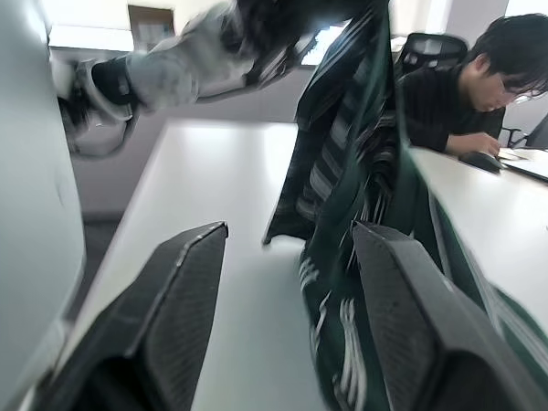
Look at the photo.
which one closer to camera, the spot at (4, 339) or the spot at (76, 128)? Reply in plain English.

Looking at the spot at (4, 339) and the spot at (76, 128), the camera sits closer to the spot at (4, 339).

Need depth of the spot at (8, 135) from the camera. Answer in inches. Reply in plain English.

As far as I can tell, the spot at (8, 135) is 5.9 in from the camera.

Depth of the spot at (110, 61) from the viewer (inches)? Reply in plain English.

The camera depth at the spot at (110, 61) is 12.0 in.

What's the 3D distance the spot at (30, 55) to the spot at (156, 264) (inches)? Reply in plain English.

The spot at (30, 55) and the spot at (156, 264) sit about 7.4 in from each other.

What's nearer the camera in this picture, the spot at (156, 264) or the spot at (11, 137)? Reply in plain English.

In the comparison between the spot at (156, 264) and the spot at (11, 137), the closer to the camera is the spot at (156, 264).

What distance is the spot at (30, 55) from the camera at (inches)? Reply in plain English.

The depth of the spot at (30, 55) is 6.8 in.

